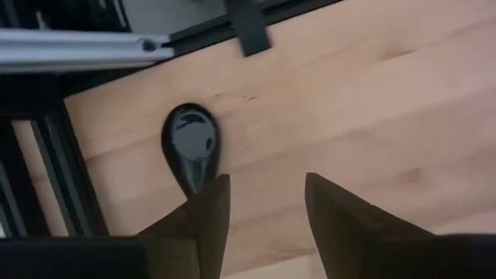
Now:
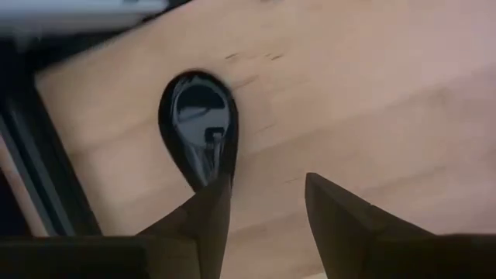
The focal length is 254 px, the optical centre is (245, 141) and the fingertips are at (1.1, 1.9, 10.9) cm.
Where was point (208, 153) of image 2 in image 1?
[197, 166]
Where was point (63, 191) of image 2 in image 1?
[80, 191]
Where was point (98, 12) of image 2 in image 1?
[125, 57]
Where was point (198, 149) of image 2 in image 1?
[190, 163]
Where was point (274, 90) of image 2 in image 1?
[250, 122]
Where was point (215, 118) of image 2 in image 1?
[204, 139]
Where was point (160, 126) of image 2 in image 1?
[162, 143]
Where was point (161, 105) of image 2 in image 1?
[164, 127]
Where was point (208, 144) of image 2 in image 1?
[197, 159]
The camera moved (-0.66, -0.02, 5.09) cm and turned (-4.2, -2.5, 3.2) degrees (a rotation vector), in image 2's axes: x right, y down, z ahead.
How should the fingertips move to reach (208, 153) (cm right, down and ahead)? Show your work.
Same point in image 1: (197, 166)
Lens distortion: small
Without the rotation = (197, 166) rotated by (4.2, 2.5, -3.2) degrees = (210, 149)
Shift in y = 149 − 153 = -4 px, too small to triangulate
Depth by eye ≈ 15.1 cm
Right of the camera = (x − centre x) × depth ÷ focal length = (208 − 245) × 15.1 ÷ 254 = -2.2 cm
Down from the camera = (y − centre y) × depth ÷ focal length = (153 − 141) × 15.1 ÷ 254 = 0.7 cm
Offset = (right, down, depth) − fingertips = (-2.2, 0.7, 15.1) − (1.1, 1.9, 10.9) = (-3.3, -1.2, 4.2) cm
Is that point where the fingertips would close? no
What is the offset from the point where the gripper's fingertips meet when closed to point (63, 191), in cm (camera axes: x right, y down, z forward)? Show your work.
Same point in image 1: (80, 191)
Lens distortion: small
Without the rotation = (80, 191) rotated by (4.2, 2.5, -3.2) degrees = (100, 179)
Shift in x = 100 − 63 = 37 px
Pixels from centre = 100 − 245 = -145 px
Depth = (focal length × move right − pixels from centre × move ahead) ÷ shift = (254 × (-0.66) − (-145) × 5.09) ÷ 37 = (-167.64 − (-738.05)) ÷ 37 = 570.41 ÷ 37 = 15.4 cm
Right of the camera ≈ -11.2 cm
Down from the camera ≈ 3.1 cm
Offset = (right, down, depth) − fingertips = (-11.2, 3.1, 15.4) − (1.1, 1.9, 10.9) = (-12.3, 1.2, 4.5) cm
Is that point where the fingertips would close? no
